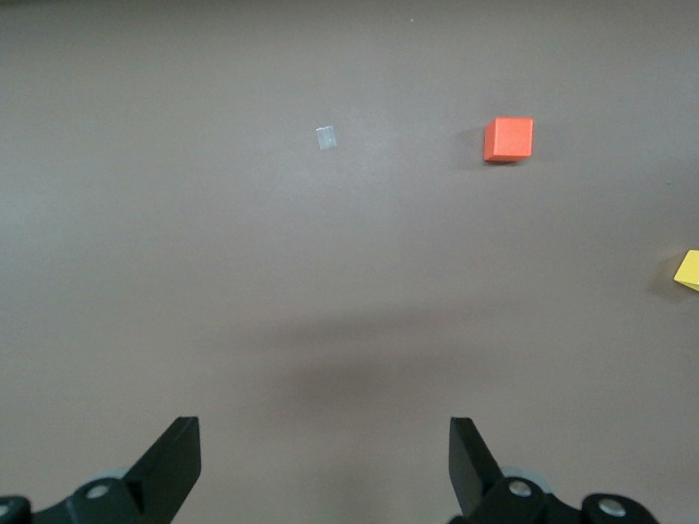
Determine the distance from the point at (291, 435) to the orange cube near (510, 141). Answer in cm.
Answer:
Roughly 52.7 centimetres.
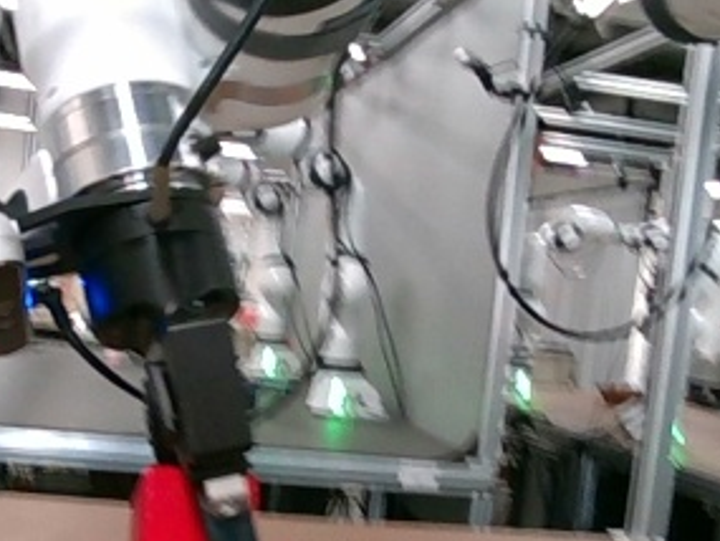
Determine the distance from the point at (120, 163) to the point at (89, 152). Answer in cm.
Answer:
Roughly 1.9 centimetres.
